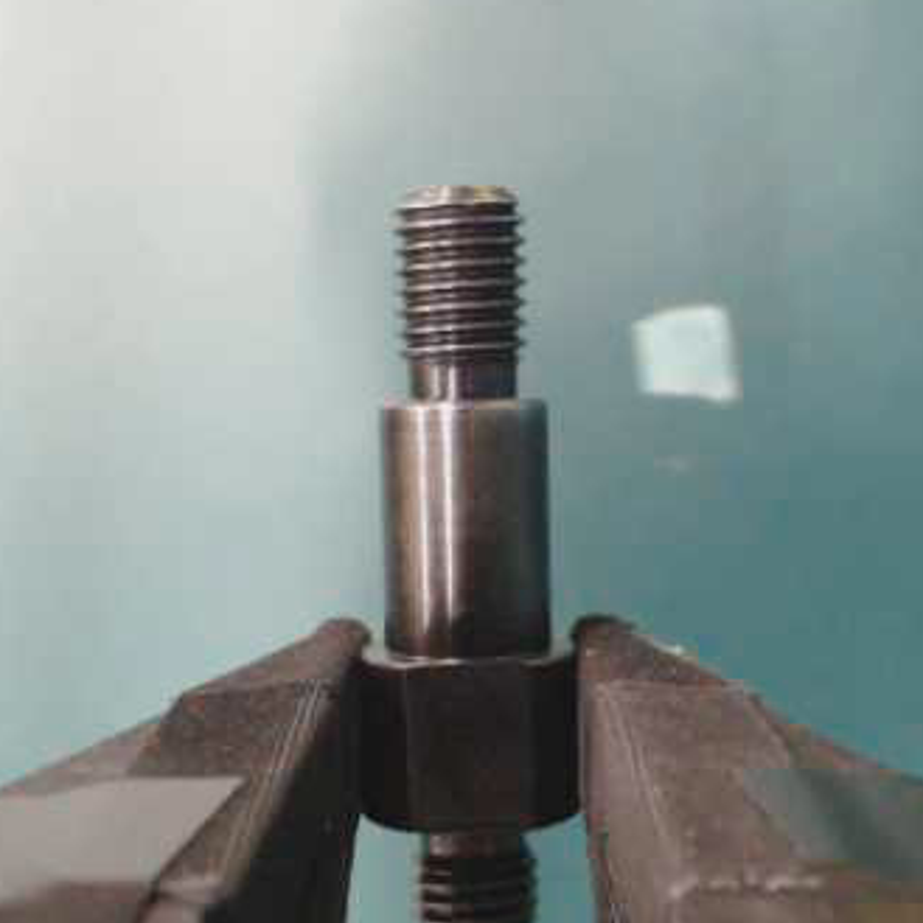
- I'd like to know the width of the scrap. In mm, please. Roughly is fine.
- Around 14 millimeters, I'd say.
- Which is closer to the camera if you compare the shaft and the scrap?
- It's the shaft.
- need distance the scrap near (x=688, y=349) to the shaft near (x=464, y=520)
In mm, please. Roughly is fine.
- About 102 millimeters.
